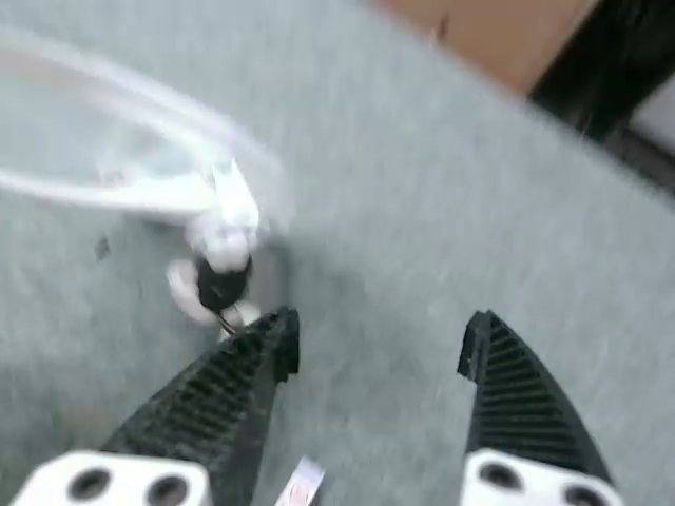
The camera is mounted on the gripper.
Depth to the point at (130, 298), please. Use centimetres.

Looks like 29.5 centimetres.

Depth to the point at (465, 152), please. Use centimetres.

Looks like 40.4 centimetres.

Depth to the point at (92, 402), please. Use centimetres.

Looks like 26.6 centimetres.

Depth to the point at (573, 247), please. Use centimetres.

Looks like 37.8 centimetres.

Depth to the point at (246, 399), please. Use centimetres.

Looks like 9.4 centimetres.

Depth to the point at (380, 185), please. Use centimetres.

Looks like 37.2 centimetres.

